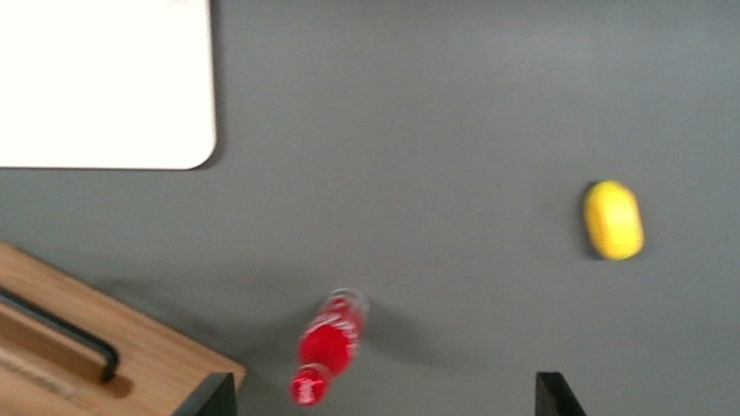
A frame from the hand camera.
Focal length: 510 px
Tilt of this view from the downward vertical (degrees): 11
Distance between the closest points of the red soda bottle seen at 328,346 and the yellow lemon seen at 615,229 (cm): 25.4
